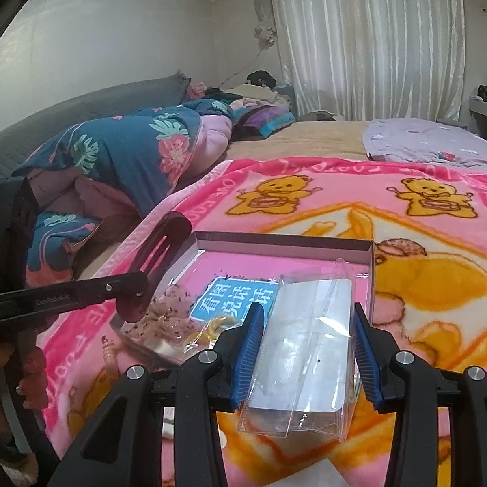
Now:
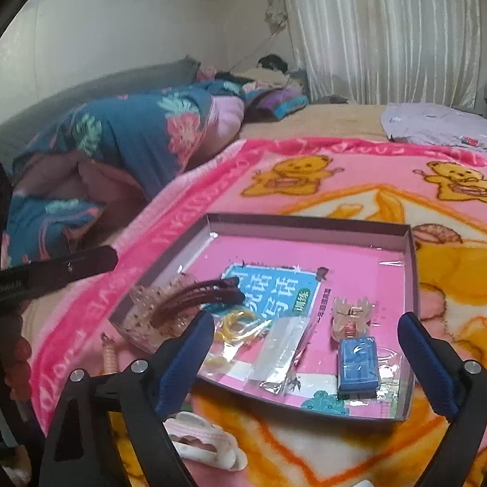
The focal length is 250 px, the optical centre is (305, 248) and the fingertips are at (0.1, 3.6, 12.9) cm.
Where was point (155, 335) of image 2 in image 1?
[151, 336]
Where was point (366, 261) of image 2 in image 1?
[334, 274]
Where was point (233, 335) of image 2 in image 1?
[216, 336]
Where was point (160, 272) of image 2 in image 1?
[154, 283]
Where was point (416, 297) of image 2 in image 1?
[372, 303]
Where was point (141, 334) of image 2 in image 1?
[138, 336]
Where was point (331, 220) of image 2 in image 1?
[304, 238]
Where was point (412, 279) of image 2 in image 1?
[371, 287]
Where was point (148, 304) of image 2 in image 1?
[144, 310]
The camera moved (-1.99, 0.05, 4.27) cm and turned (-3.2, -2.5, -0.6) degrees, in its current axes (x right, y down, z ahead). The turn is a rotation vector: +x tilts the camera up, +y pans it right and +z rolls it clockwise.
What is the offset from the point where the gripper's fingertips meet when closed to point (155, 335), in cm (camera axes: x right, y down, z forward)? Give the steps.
Same point in image 1: (151, 336)
Lens distortion: too large to triangulate
Estimated depth ~ 20.3 cm
Right of the camera ~ -14.7 cm
Down from the camera ~ 8.6 cm
From the fingertips = (right, down, depth) - fingertips = (-14.7, 8.6, 20.3) - (0.1, 3.6, 12.9) = (-14.8, 5.0, 7.4) cm
Between the fingers? no
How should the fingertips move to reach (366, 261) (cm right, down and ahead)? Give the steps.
Same point in image 1: (334, 274)
Lens distortion: too large to triangulate
Estimated depth ~ 29.1 cm
Right of the camera ~ 7.3 cm
Down from the camera ~ 1.6 cm
From the fingertips = (right, down, depth) - fingertips = (7.3, 1.6, 29.1) - (0.1, 3.6, 12.9) = (7.2, -2.0, 16.2) cm
Between the fingers? no
